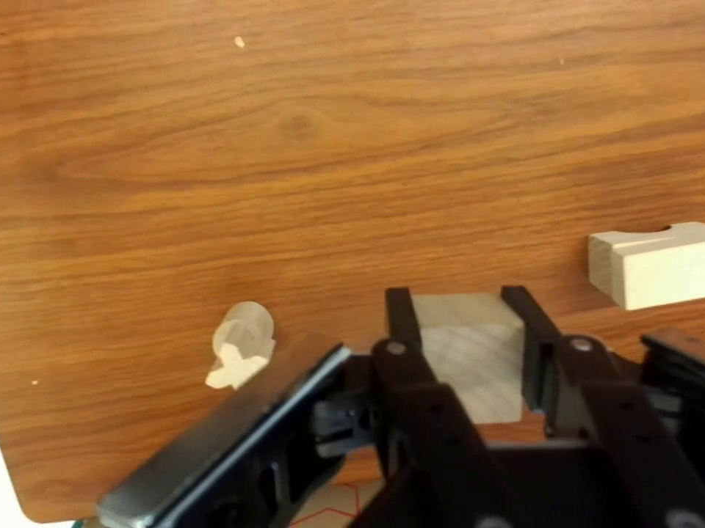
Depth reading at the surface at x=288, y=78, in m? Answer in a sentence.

From the lens, the surface at x=288, y=78 is about 0.283 m away.

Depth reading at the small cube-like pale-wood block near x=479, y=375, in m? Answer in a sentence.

From the lens, the small cube-like pale-wood block near x=479, y=375 is about 0.146 m away.

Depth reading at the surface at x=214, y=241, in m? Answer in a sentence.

From the lens, the surface at x=214, y=241 is about 0.303 m away.

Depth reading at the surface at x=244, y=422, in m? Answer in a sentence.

From the lens, the surface at x=244, y=422 is about 0.100 m away.

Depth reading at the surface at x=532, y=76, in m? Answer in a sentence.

From the lens, the surface at x=532, y=76 is about 0.283 m away.

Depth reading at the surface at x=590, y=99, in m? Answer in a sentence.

From the lens, the surface at x=590, y=99 is about 0.285 m away.

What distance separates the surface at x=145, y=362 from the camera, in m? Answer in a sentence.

The camera is separated from the surface at x=145, y=362 by 0.322 m.

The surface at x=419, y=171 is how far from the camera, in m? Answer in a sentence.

From the lens, the surface at x=419, y=171 is about 0.295 m away.

